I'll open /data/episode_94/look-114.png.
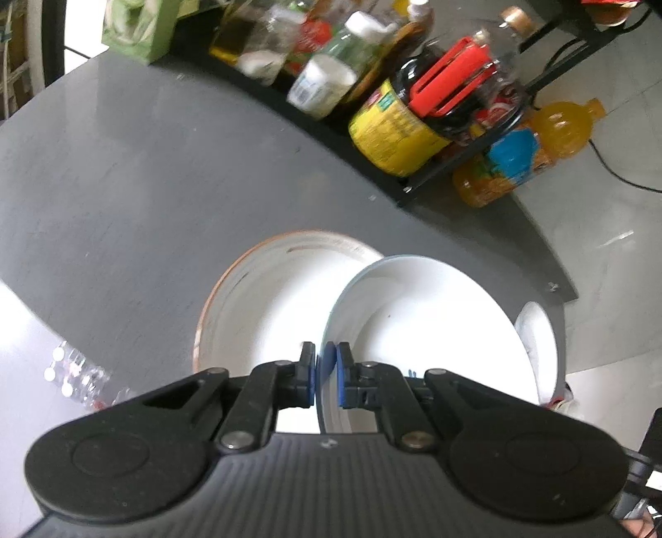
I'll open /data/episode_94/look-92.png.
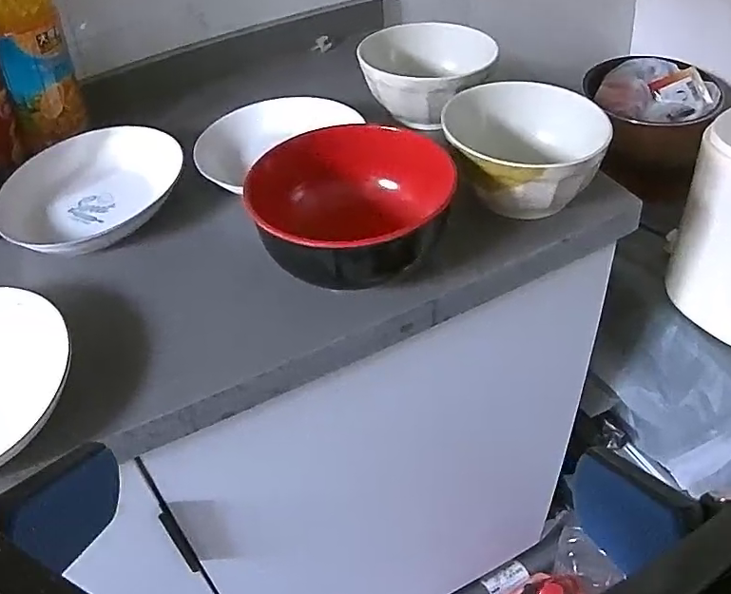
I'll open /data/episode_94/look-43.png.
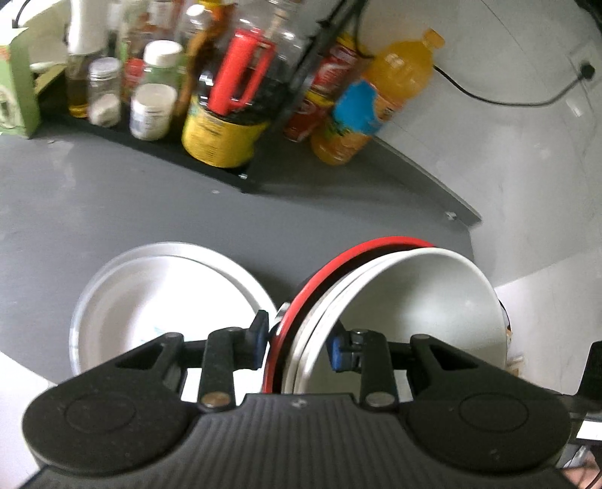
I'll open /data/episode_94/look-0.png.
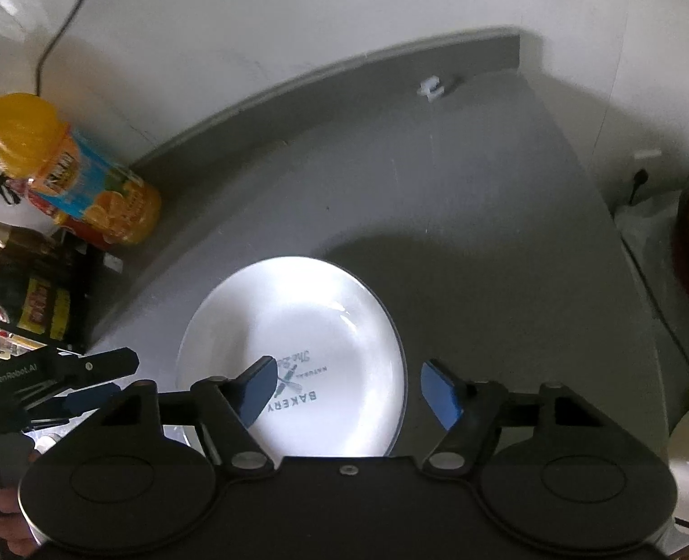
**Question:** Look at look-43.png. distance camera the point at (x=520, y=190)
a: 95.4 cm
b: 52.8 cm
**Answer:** b

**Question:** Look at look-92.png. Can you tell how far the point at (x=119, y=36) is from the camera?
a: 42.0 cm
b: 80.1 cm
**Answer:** b

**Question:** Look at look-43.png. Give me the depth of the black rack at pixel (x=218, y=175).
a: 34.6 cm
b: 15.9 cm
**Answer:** a

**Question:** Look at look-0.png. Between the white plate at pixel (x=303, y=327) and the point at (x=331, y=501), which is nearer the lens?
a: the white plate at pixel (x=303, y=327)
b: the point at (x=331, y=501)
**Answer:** b

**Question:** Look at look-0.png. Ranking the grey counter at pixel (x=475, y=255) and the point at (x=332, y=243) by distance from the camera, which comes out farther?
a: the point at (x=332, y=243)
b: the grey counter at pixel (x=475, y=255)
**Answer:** a

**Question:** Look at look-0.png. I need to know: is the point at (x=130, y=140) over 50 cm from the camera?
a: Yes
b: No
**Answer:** b

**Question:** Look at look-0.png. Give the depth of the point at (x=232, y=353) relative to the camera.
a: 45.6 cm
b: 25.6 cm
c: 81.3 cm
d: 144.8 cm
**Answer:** b

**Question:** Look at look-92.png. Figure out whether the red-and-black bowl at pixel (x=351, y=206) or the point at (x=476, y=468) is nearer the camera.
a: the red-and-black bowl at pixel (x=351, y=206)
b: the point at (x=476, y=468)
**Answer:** a

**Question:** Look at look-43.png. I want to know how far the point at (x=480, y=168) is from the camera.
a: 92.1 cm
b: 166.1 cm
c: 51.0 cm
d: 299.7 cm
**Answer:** c

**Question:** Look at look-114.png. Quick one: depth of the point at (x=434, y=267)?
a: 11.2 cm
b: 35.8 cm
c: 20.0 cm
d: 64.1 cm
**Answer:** c

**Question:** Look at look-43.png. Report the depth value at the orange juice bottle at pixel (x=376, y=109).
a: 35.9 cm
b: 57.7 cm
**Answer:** a

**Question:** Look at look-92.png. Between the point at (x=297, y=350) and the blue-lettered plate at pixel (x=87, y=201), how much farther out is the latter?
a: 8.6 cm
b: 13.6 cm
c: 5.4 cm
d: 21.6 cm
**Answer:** b

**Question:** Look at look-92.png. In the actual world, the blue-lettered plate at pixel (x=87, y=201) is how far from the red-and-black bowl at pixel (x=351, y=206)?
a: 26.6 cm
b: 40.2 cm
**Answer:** a

